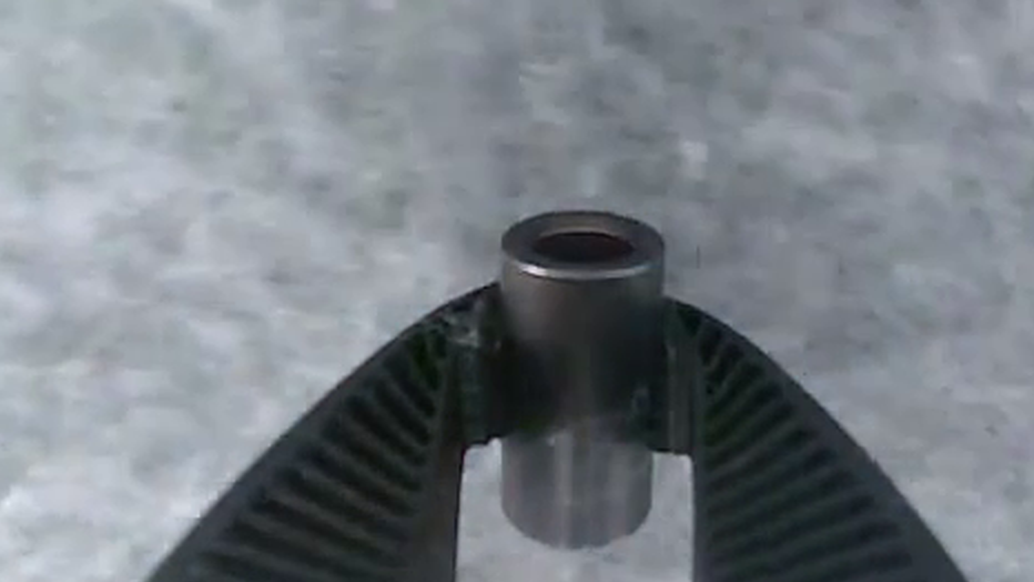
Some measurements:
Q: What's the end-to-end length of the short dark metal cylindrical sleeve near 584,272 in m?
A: 0.039
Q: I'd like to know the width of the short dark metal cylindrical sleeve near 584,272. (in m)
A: 0.016
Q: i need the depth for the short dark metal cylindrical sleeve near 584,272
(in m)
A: 0.108
